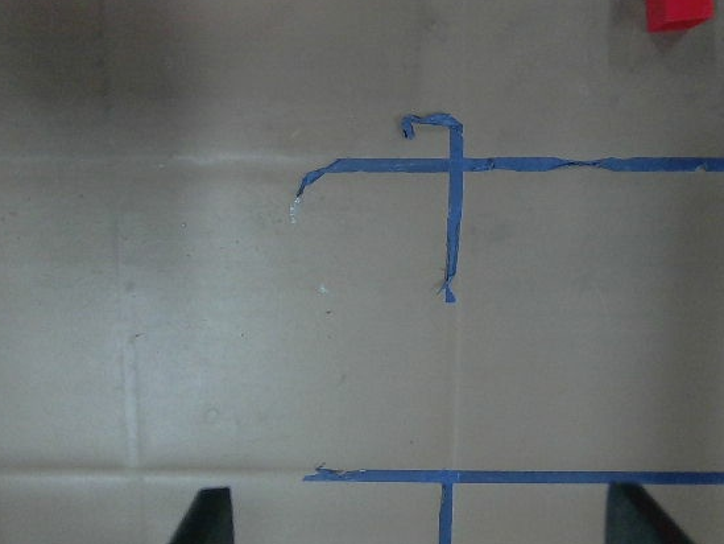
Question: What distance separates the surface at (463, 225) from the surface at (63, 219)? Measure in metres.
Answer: 0.299 m

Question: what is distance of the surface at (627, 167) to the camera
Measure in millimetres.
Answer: Maybe 444 mm.

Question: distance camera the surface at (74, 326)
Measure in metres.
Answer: It's roughly 0.476 m from the lens.

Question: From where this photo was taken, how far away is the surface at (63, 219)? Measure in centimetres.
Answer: 46.4 cm.

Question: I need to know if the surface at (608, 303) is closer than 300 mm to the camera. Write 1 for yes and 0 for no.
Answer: 0

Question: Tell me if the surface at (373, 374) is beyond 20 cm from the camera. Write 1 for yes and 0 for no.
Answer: 1

